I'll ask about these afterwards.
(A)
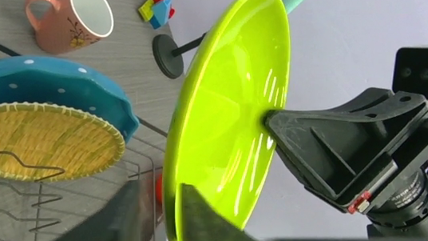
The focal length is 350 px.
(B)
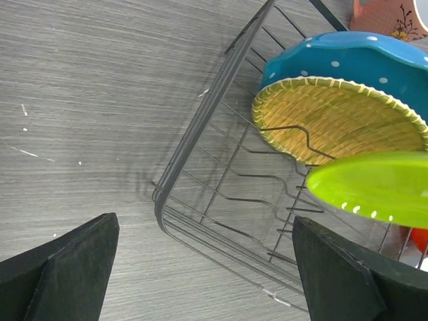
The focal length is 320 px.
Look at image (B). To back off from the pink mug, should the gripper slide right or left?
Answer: Left
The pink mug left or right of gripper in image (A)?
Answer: Left
